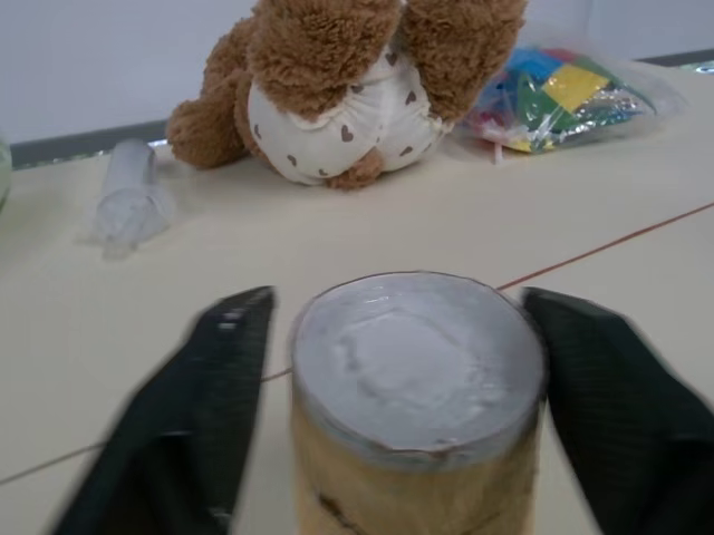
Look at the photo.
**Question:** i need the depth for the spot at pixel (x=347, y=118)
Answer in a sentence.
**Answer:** In this image, the depth of the spot at pixel (x=347, y=118) is roughly 282 millimeters.

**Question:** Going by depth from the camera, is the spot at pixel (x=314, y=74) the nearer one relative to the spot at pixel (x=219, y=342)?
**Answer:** no

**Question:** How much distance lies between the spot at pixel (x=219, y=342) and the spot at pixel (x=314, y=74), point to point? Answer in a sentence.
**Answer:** Going straight from the spot at pixel (x=219, y=342) to the spot at pixel (x=314, y=74) covers 220 millimeters.

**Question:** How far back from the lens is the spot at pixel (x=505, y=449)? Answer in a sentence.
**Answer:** The camera depth at the spot at pixel (x=505, y=449) is 72 millimeters.

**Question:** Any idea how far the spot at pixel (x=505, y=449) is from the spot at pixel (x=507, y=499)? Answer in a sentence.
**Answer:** Going straight from the spot at pixel (x=505, y=449) to the spot at pixel (x=507, y=499) covers 11 millimeters.

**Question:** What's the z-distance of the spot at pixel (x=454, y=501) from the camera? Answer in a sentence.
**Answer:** The depth of the spot at pixel (x=454, y=501) is 72 millimeters.

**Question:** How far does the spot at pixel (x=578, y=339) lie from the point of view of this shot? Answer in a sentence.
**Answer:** Looking through the camera, the spot at pixel (x=578, y=339) is about 79 millimeters away.

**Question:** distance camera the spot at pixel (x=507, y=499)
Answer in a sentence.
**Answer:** The camera is separated from the spot at pixel (x=507, y=499) by 76 millimeters.

